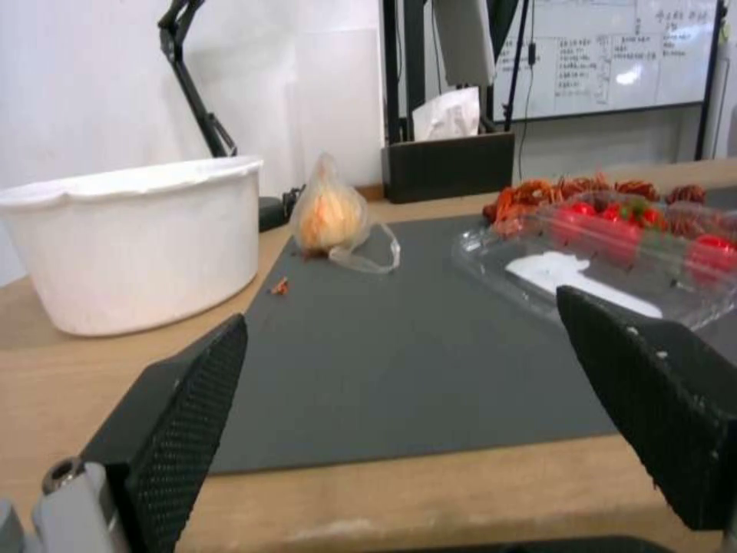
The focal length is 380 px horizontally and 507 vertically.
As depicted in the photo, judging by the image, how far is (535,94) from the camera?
235.3 centimetres

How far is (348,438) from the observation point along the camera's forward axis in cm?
18.2

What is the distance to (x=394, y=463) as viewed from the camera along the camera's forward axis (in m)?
0.17

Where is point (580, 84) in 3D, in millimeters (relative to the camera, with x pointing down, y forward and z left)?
(-945, 2352, -1375)

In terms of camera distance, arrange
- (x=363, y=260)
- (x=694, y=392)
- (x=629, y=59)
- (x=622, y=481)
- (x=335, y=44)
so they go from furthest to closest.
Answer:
(x=629, y=59) > (x=335, y=44) > (x=363, y=260) > (x=622, y=481) > (x=694, y=392)

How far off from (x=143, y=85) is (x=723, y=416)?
2.741 ft

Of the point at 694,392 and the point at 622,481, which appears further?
the point at 622,481

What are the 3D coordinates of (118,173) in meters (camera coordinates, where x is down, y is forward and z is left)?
(-0.095, 0.433, 0.288)

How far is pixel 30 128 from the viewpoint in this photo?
692mm

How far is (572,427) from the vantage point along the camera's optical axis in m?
0.17

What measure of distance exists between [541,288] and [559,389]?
0.376ft

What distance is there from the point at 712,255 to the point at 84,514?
350 millimetres

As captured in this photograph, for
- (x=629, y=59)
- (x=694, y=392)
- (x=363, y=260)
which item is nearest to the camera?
(x=694, y=392)

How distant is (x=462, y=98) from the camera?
0.68 meters

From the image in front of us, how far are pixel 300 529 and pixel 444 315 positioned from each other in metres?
0.17

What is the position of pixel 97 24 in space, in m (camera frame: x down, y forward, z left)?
(-0.344, 0.659, 0.476)

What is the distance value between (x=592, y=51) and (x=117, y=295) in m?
2.80

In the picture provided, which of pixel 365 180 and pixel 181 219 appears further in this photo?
pixel 365 180

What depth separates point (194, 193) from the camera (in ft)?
0.96

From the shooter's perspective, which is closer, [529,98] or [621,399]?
[621,399]

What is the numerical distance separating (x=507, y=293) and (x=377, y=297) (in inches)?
4.15

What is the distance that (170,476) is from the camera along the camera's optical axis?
0.08 metres

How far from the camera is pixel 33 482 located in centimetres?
18.0
